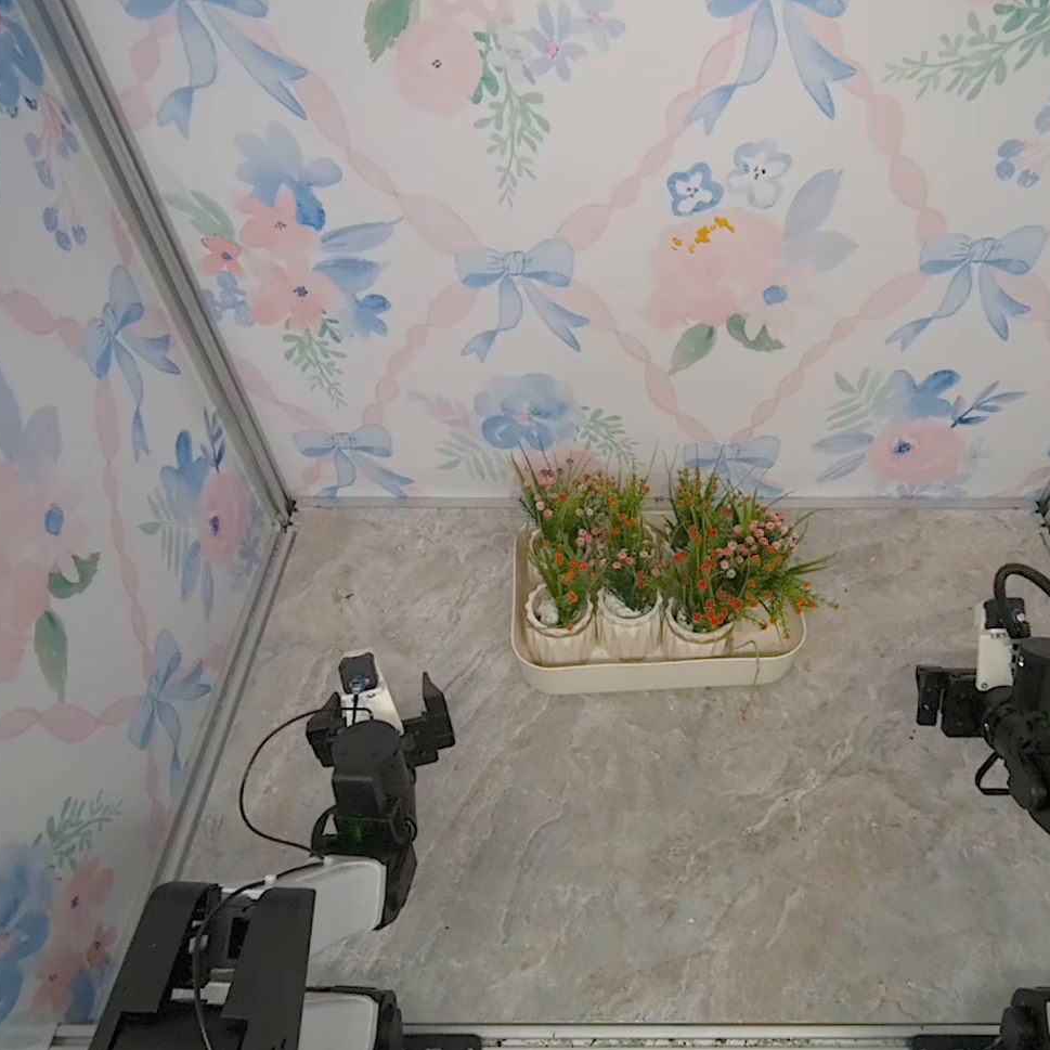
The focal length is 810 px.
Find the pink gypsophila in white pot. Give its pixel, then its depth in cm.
(558, 501), 100.1 cm
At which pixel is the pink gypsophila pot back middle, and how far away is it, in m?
(632, 601), 1.031 m
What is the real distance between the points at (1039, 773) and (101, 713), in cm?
90.2
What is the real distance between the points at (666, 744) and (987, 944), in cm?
39.7
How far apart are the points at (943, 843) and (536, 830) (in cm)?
45.7
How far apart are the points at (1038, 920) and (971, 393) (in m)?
0.68
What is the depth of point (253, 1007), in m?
0.44
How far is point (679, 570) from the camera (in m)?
0.95
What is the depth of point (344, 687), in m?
0.76
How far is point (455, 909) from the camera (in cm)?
85.8
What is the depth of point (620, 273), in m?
0.99
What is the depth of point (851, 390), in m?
1.12
